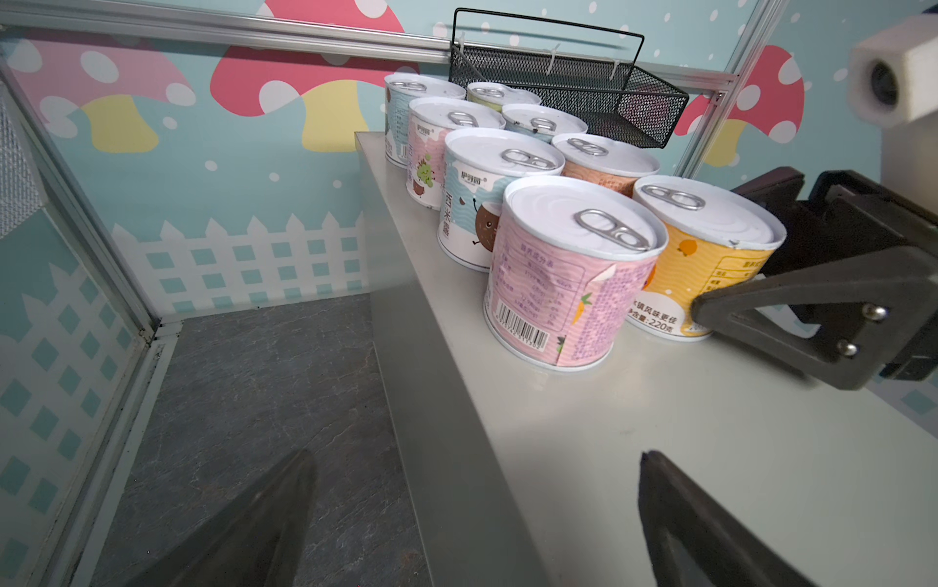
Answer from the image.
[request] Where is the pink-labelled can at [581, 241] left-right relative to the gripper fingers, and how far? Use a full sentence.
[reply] The off-center distance of the pink-labelled can at [581, 241] from the gripper centerline is 43 mm to the right.
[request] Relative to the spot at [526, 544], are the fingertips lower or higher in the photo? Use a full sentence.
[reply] In the photo, the fingertips appear higher than the spot at [526, 544].
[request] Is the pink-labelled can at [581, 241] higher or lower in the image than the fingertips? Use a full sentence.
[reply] The pink-labelled can at [581, 241] is higher in the image.
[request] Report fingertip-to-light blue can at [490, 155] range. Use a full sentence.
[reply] The gap between the jaw tips and the light blue can at [490, 155] is about 157 mm.
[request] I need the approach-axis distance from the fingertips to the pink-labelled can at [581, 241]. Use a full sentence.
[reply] The remaining forward travel before the fingers are even with the pink-labelled can at [581, 241] is 61 mm.
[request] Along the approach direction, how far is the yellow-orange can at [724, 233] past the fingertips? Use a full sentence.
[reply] Counting only the direction the gripper points, the yellow-orange can at [724, 233] is ahead of the jaw tips by 86 mm.
